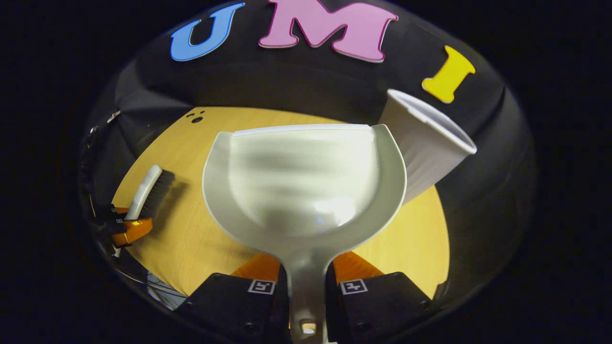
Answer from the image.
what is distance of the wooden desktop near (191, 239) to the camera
The camera is 20.2 centimetres from the wooden desktop near (191, 239).
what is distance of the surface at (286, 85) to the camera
The camera is 36.9 centimetres from the surface at (286, 85).
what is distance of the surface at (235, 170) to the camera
The camera is 15.6 centimetres from the surface at (235, 170).
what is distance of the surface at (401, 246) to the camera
The camera is 23.9 centimetres from the surface at (401, 246).
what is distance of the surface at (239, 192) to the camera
The camera is 14.8 centimetres from the surface at (239, 192).
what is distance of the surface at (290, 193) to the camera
The camera is 15.0 centimetres from the surface at (290, 193).
